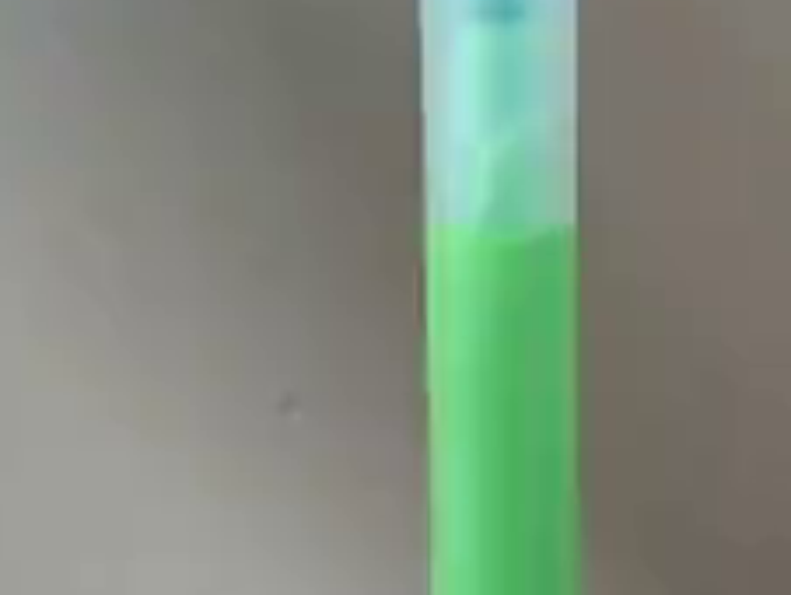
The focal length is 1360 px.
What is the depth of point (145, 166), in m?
0.348
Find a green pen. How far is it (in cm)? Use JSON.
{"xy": [502, 407], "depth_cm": 13.5}
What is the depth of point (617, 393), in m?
0.351
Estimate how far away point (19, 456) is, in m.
0.358
